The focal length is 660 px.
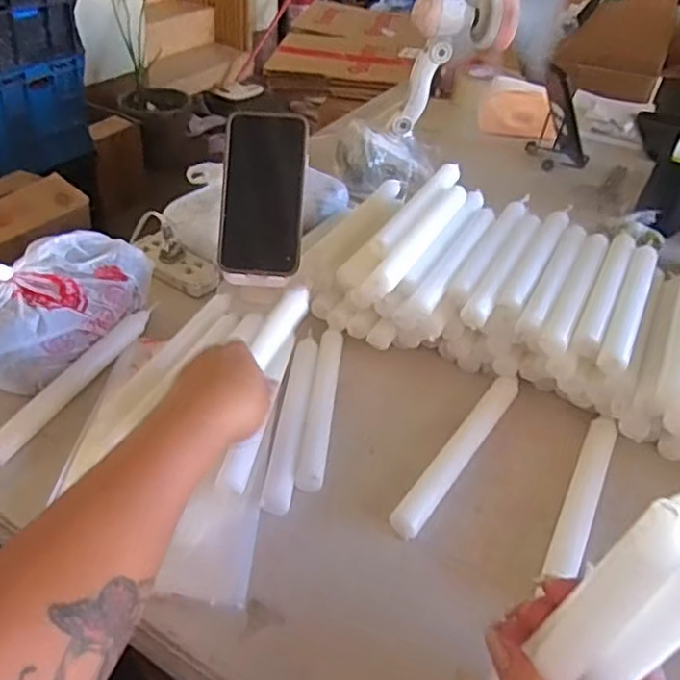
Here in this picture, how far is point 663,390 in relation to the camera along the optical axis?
530 mm

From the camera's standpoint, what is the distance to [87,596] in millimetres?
329

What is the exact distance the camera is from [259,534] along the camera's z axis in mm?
484

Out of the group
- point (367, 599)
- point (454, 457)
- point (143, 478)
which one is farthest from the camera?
point (454, 457)

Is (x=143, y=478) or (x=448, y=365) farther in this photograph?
(x=448, y=365)

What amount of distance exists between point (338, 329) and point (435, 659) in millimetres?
318

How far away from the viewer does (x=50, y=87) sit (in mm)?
1833

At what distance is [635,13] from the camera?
1.68 metres

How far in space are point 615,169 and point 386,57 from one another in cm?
86.1

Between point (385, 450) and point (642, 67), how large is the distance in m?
1.59

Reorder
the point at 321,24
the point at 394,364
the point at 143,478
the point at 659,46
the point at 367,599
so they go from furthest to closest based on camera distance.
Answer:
1. the point at 321,24
2. the point at 659,46
3. the point at 394,364
4. the point at 367,599
5. the point at 143,478

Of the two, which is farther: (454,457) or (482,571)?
(454,457)

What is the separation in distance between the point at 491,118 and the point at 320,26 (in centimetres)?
107.2

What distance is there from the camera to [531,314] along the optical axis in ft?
1.89

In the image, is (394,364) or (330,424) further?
(394,364)

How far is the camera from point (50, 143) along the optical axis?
1914 millimetres

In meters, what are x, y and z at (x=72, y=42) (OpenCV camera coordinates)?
(-0.789, -0.877, 1.843)

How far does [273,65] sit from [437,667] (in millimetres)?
1589

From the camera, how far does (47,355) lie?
1.834 feet

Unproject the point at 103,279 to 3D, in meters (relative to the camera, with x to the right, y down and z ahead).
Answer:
(-0.226, -0.058, 0.607)

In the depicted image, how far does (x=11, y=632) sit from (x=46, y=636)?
0.053 ft

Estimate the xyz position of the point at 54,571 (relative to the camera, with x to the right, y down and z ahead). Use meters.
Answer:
(-0.144, 0.116, 0.323)

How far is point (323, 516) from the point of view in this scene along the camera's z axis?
502 millimetres
